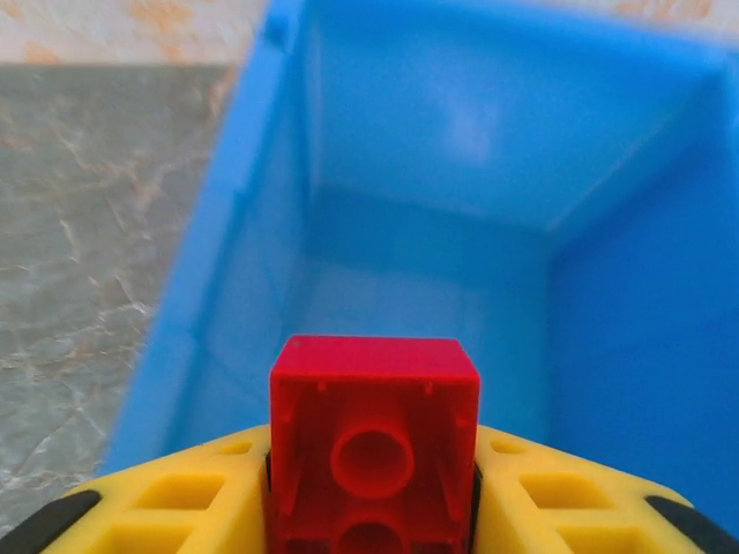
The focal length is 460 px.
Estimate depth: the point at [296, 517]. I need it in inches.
2.9
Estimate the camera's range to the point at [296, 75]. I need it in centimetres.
14.1
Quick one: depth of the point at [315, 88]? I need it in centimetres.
17.0
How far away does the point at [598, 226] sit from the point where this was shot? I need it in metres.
0.194
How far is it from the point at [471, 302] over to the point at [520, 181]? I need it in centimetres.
6.1
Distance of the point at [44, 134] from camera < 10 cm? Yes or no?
No.
